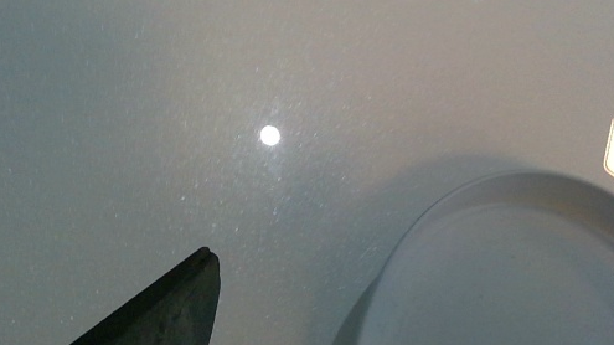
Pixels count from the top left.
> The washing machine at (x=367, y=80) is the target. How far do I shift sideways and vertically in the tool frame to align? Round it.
Left: 1cm, then down: 3cm.
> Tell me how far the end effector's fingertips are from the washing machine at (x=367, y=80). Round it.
Approximately 19cm.
